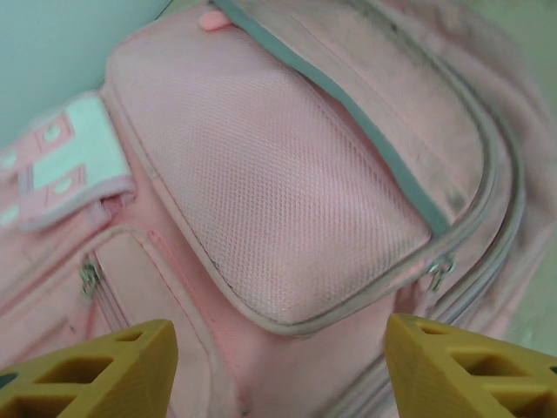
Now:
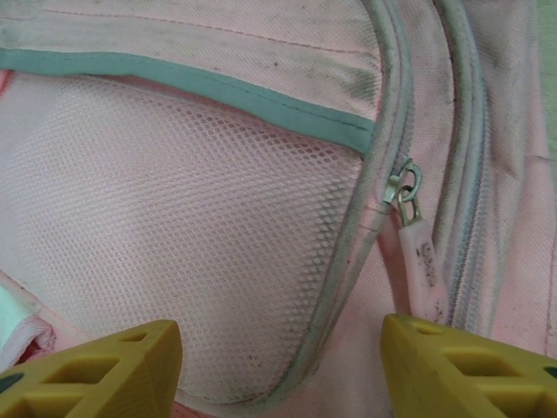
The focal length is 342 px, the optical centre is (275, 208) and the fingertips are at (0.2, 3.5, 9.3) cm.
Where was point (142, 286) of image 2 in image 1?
[246, 214]
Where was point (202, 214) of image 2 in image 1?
[319, 202]
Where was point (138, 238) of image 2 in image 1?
[267, 185]
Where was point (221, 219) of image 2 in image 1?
[329, 213]
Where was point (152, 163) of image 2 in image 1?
[307, 151]
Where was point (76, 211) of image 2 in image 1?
[236, 141]
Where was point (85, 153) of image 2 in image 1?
[268, 115]
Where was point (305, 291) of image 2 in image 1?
[351, 283]
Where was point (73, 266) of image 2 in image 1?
[207, 170]
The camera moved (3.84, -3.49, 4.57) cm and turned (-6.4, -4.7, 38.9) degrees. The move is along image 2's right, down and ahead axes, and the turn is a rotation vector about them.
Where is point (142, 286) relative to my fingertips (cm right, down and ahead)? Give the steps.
Match in image 1: (246, 214)
Lens distortion: small
Corrected for the turn = (246, 214) rotated by (6.4, 4.7, -38.9) degrees = (270, 186)
Parallax in x = 270 − 142 = 128 px
Pixels from centre = 270 − 275 = -5 px
Depth = (focal length × move right − pixels from centre × move ahead) ÷ parallax = (342 × 3.84 − (-5) × 4.57) ÷ 128 = (1313.28 − (-22.85)) ÷ 128 = 1336.13 ÷ 128 = 10.4 cm
Right of the camera = (x − centre x) × depth ÷ focal length = (142 − 275) × 10.4 ÷ 342 = -4.0 cm
Down from the camera = (y − centre y) × depth ÷ focal length = (286 − 208) × 10.4 ÷ 342 = 2.4 cm
From the fingertips = (right, down, depth) − fingertips = (-4.0, 2.4, 10.4) − (0.2, 3.5, 9.3) = (-4.2, -1.1, 1.1) cm
Between the fingers? maybe
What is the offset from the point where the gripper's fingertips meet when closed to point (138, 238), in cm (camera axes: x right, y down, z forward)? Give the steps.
Match in image 1: (267, 185)
Lens distortion: small
Corrected for the turn = (267, 185) rotated by (6.4, 4.7, -38.9) degrees = (268, 150)
Parallax in x = 268 − 138 = 130 px
Pixels from centre = 268 − 275 = -7 px
Depth = (focal length × move right − pixels from centre × move ahead) ÷ parallax = (342 × 3.84 − (-7) × 4.57) ÷ 130 = (1313.28 − (-31.99)) ÷ 130 = 1345.27 ÷ 130 = 10.3 cm
Right of the camera = (x − centre x) × depth ÷ focal length = (138 − 275) × 10.3 ÷ 342 = -4.1 cm
Down from the camera = (y − centre y) × depth ÷ focal length = (238 − 208) × 10.3 ÷ 342 = 0.9 cm
From the fingertips = (right, down, depth) − fingertips = (-4.1, 0.9, 10.3) − (0.2, 3.5, 9.3) = (-4.3, -2.6, 1.0) cm
Between the fingers? no
